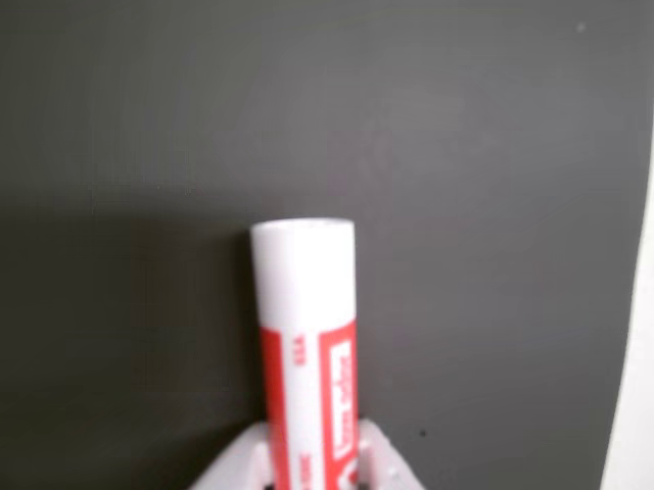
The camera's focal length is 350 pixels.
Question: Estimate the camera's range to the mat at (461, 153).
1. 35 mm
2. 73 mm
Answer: 2

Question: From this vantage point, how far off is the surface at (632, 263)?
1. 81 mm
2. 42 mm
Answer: 1

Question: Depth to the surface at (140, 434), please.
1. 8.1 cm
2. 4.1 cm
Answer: 1

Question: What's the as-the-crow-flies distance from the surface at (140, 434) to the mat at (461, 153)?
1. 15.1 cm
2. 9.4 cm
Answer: 2

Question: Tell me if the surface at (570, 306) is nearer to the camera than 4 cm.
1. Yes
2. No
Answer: 2

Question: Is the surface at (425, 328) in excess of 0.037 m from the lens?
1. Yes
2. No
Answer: 1

